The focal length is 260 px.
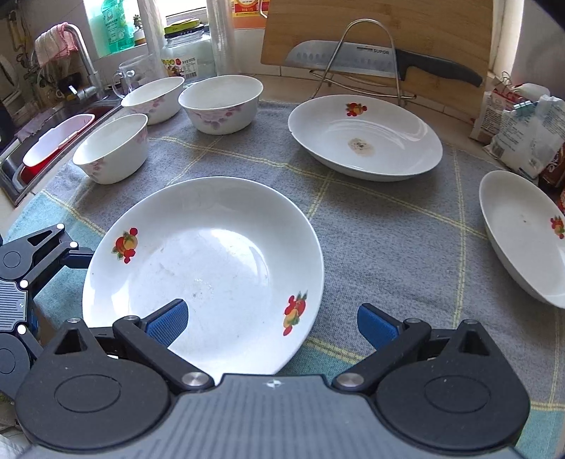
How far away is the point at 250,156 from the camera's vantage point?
29.0 centimetres

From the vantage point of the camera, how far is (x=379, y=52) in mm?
276

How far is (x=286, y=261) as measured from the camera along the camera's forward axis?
0.190m

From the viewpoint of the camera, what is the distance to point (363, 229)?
0.221m

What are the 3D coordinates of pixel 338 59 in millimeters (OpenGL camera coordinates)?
(95, 267, -311)

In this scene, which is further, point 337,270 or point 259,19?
point 259,19

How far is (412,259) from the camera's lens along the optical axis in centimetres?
20.0

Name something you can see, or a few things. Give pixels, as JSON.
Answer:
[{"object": "wire rack", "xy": [367, 60]}]

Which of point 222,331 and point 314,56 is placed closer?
point 222,331

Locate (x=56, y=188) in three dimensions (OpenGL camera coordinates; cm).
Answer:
(-34.0, 8.2, -29.9)

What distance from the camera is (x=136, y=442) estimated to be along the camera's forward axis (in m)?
0.030

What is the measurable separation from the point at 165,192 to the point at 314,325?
168mm

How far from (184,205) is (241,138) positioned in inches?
5.55

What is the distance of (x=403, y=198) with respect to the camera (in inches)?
9.49

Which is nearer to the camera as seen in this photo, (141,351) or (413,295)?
(141,351)

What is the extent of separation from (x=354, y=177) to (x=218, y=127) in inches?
6.79

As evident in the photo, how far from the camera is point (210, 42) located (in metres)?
0.403

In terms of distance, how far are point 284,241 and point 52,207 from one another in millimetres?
339
